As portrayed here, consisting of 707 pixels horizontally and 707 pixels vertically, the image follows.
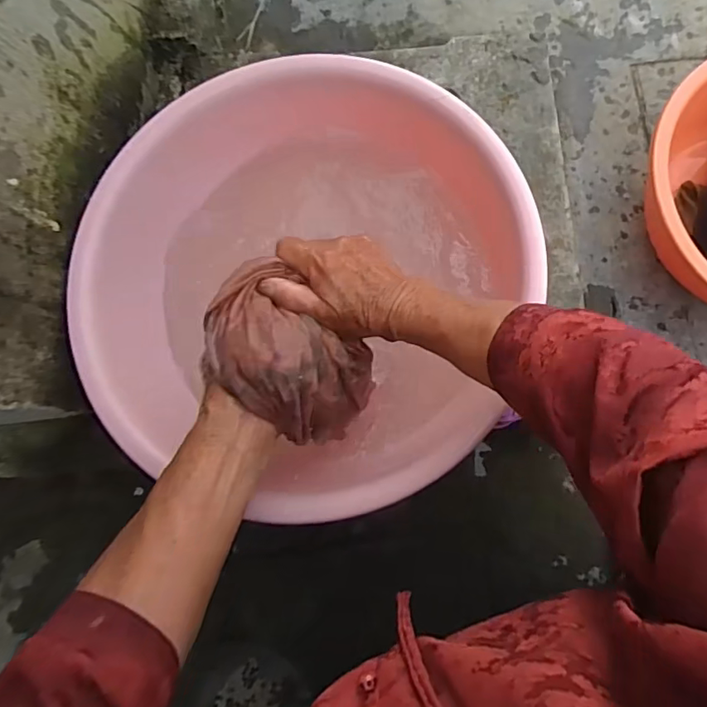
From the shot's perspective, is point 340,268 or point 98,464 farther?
point 98,464

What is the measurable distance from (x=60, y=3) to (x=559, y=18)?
0.64 m

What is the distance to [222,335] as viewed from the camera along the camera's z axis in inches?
16.09

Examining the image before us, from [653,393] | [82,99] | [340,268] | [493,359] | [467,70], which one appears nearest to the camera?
[653,393]

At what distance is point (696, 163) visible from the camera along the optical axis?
0.69 metres

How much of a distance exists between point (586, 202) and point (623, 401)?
0.49 meters

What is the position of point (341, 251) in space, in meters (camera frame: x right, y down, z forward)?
(-0.008, -0.083, 0.421)

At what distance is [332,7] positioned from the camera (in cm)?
75.2

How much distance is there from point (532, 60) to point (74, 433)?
73.1 cm

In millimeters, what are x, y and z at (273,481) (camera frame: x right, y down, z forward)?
(-72, 119, 541)

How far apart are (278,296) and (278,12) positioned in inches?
22.94

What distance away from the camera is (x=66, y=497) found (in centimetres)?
76.5

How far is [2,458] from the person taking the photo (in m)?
0.67

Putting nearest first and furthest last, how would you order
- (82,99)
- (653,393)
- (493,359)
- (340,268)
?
(653,393) → (493,359) → (340,268) → (82,99)

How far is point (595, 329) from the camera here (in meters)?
0.32

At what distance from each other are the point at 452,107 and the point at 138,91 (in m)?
0.43

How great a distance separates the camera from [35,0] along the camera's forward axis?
500mm

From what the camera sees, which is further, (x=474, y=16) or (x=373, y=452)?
(x=474, y=16)

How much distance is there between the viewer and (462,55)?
0.67 metres

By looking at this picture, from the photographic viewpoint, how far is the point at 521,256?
1.569ft

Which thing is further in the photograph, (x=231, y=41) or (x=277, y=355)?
(x=231, y=41)

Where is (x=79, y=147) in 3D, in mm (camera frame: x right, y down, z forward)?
(-278, -215, 566)

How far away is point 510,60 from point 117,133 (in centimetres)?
50.0
